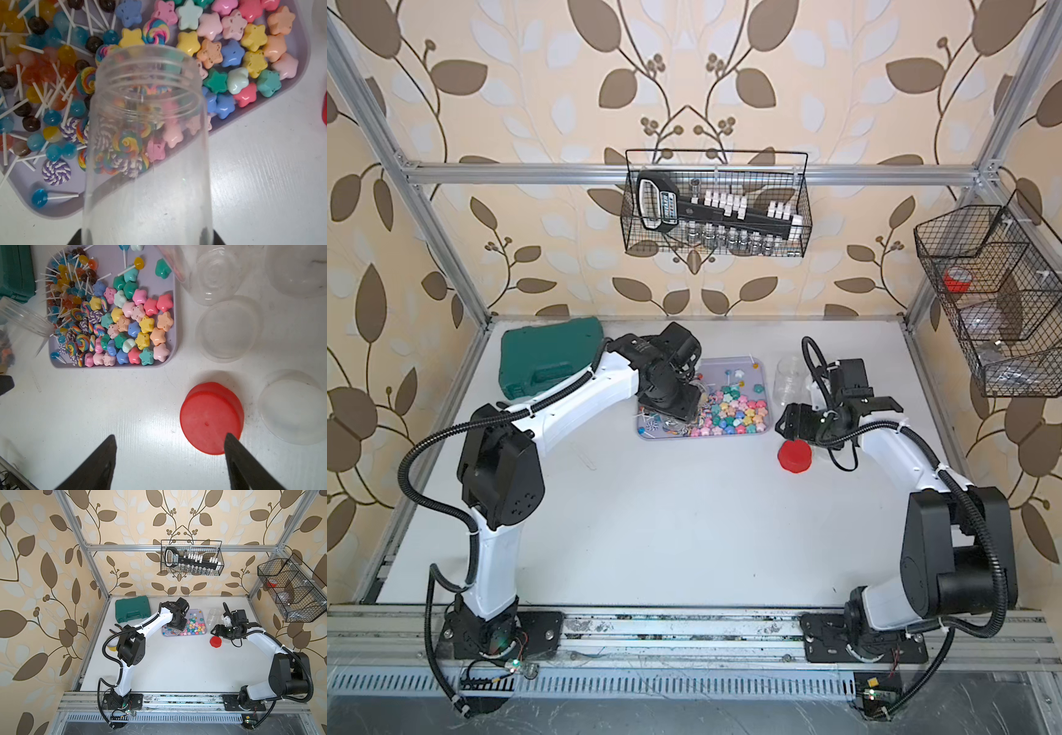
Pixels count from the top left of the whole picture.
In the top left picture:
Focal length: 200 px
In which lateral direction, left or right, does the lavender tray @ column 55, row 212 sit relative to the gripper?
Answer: Left.
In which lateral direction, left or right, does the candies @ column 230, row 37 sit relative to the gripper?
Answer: Right.
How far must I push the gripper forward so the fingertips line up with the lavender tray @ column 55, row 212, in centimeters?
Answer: Around 7.8 cm.
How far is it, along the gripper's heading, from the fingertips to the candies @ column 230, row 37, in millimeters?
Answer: Around 134 mm.
